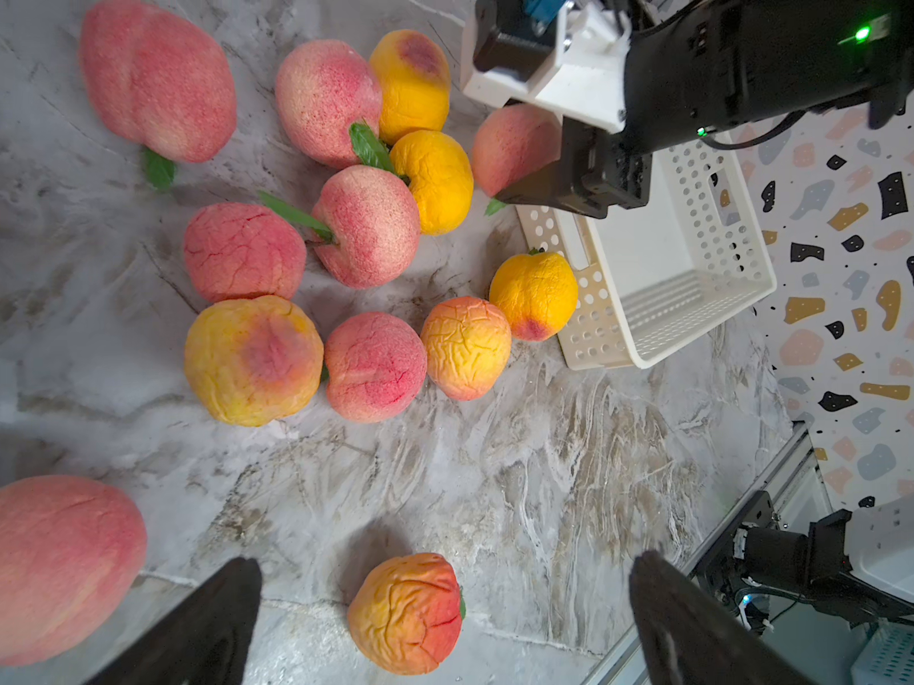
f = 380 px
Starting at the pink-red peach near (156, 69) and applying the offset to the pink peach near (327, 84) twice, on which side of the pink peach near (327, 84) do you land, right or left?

Right

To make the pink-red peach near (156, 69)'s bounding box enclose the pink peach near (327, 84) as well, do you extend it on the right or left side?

Right

